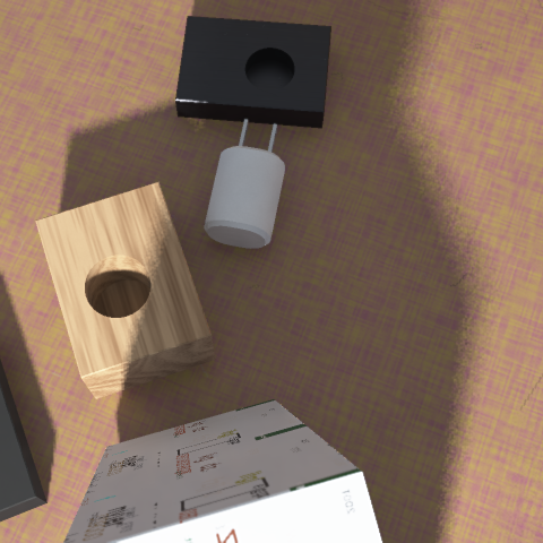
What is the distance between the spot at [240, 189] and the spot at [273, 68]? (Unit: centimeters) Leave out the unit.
7.3

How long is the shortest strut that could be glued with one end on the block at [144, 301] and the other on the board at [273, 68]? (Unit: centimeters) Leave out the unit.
4.9

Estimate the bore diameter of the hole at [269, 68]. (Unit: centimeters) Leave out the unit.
2.2

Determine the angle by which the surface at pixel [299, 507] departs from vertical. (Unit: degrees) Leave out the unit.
72

